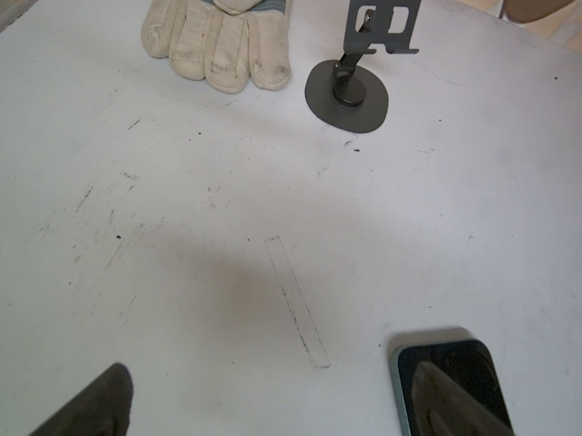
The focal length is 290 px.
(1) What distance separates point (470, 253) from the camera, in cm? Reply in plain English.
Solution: 24.2 centimetres from the camera.
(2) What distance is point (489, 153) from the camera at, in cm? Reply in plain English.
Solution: I'd estimate 28.9 centimetres.
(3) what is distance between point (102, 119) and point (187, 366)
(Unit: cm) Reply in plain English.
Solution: About 18.9 centimetres, straight-line.
